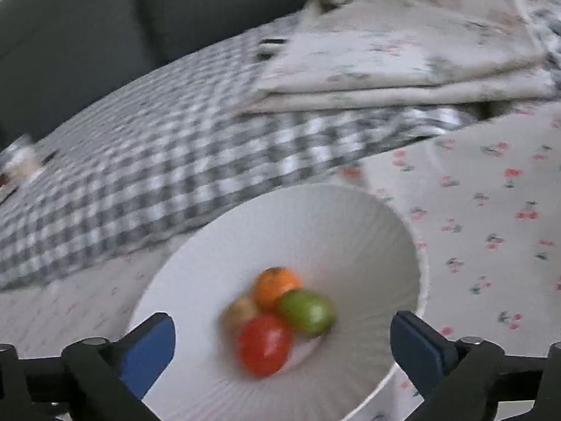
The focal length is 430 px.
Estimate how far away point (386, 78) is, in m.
0.37
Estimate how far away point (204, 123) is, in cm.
48.4
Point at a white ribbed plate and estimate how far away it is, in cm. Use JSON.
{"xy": [348, 247], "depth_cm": 29.4}
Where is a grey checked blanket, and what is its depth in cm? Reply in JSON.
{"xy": [158, 157], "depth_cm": 47.3}
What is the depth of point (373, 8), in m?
0.48
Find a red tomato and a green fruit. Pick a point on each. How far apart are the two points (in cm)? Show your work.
Red tomato: at (265, 339), depth ≈ 25.6 cm
Green fruit: at (306, 310), depth ≈ 26.3 cm
Gap across the image ≈ 3.0 cm
Depth gap = 26.3 - 25.6 = 0.7 cm
Total distance = √(gap across the image² + depth gap²) = √(3.0² + 0.7²) = 3.1 cm
